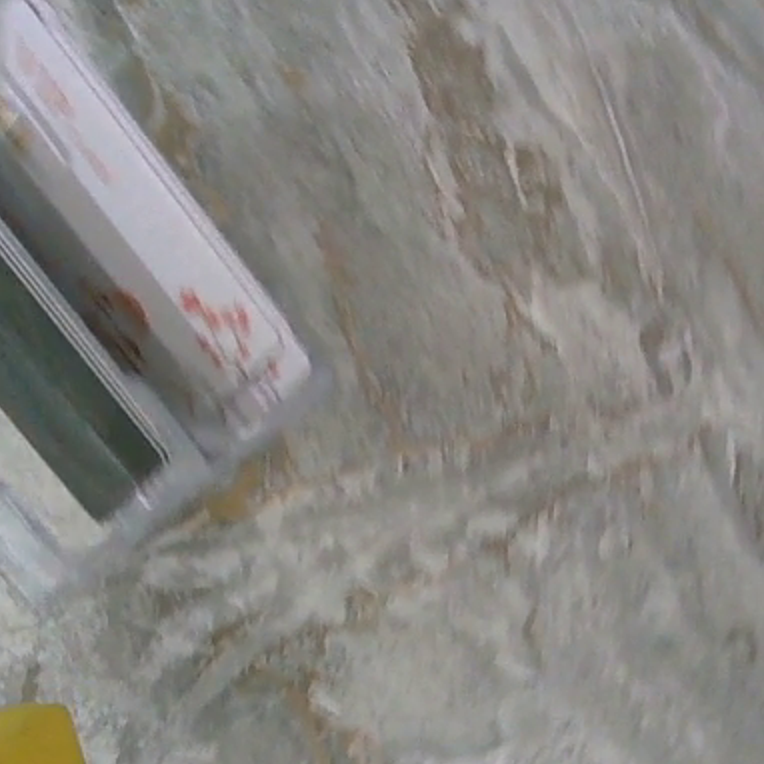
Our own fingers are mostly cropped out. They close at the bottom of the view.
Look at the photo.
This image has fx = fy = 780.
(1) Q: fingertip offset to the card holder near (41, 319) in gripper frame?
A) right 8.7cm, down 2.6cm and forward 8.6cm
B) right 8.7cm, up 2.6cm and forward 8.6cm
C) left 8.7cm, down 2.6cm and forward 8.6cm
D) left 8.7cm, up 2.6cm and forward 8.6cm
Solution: D) left 8.7cm, up 2.6cm and forward 8.6cm
